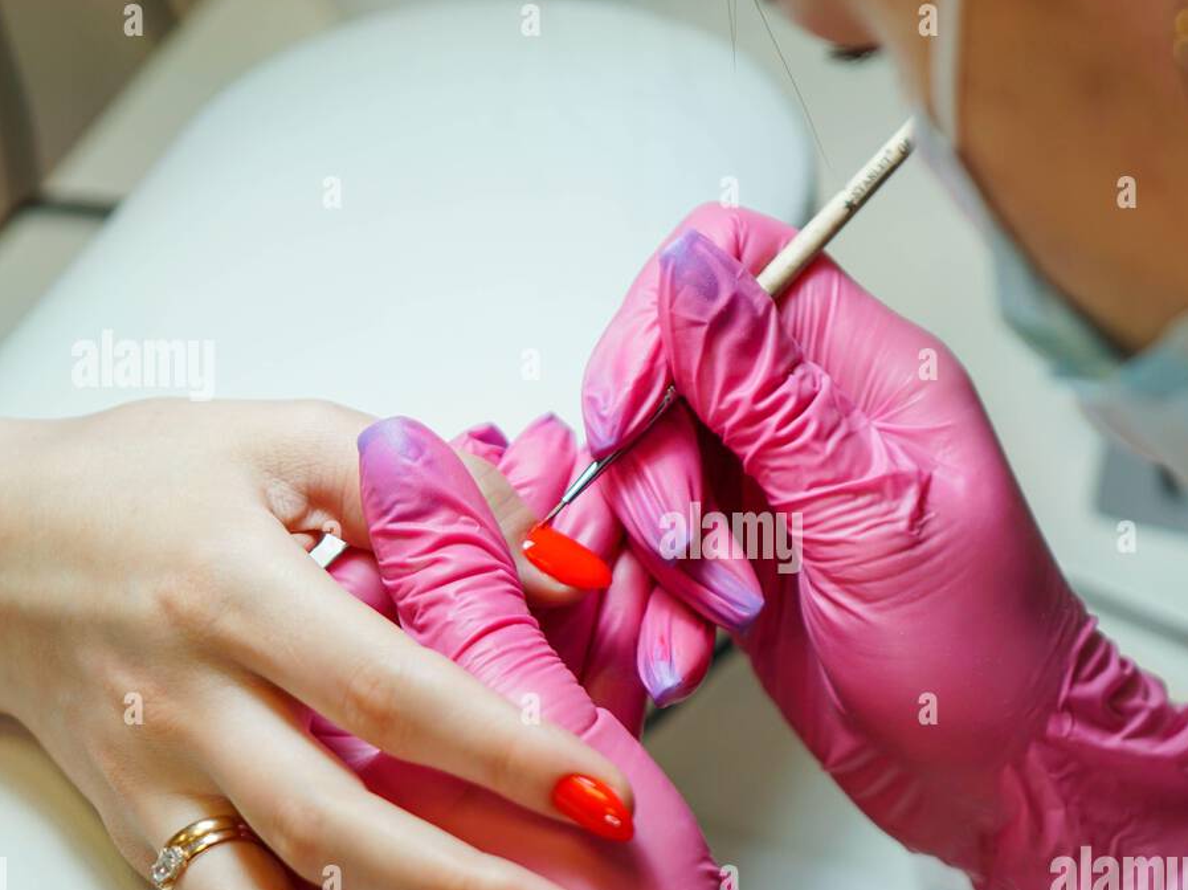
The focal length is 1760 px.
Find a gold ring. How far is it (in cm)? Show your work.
Location: (195, 848)
Edges: (151, 878), (241, 819)
Size in pixels = sqrt((241 - 151)^2 + (878 - 819)^2) = 108 px
Physical size ≈ 2.0 cm
Distance from the camera = focal length * physical size / size in pixels = 1760 * 2.0 / 108 = 32.6 cm
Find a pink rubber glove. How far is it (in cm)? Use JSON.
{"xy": [921, 612], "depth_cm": 35.0}
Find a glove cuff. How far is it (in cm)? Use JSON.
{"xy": [1131, 833], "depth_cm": 36.8}
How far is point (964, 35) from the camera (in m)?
0.288
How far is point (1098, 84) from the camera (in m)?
0.287
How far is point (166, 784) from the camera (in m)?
0.321
